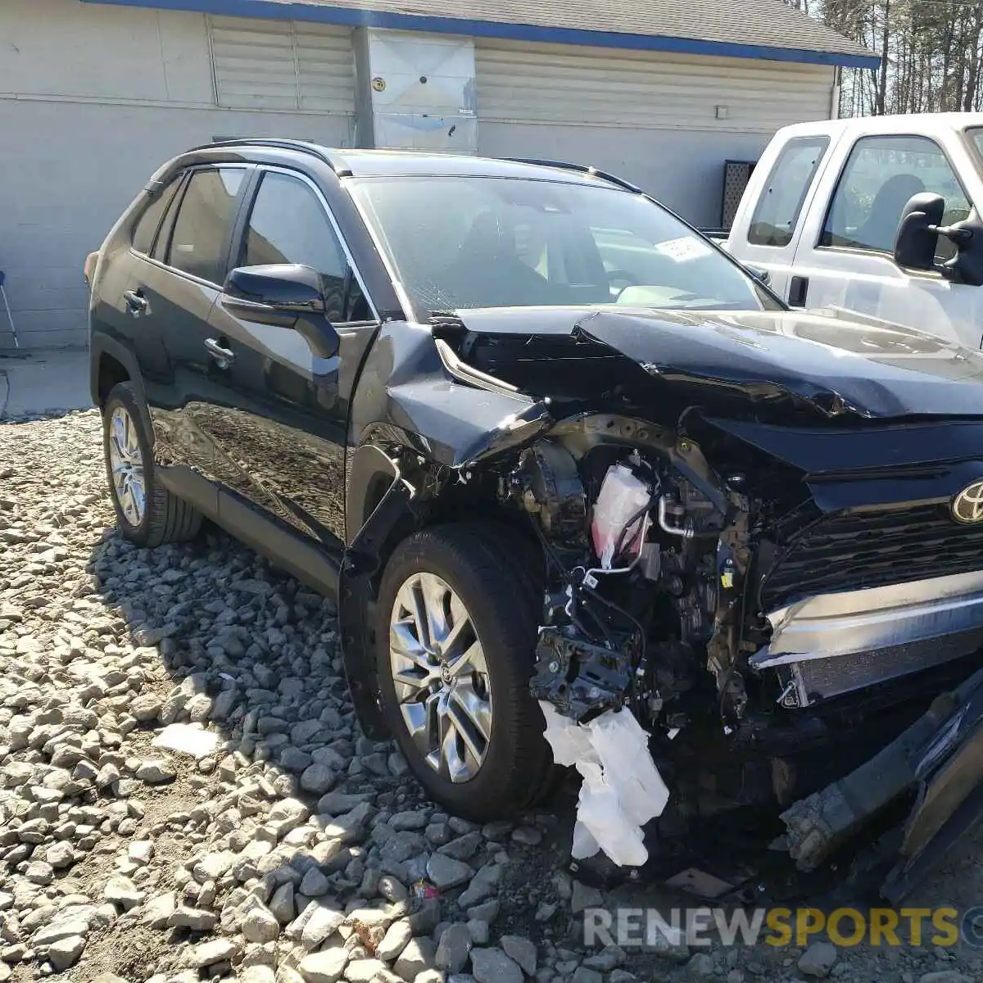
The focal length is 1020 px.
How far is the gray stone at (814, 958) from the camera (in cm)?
242.4
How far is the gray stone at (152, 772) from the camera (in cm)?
320.3
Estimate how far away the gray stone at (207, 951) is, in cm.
244.7
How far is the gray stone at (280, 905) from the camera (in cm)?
258.4
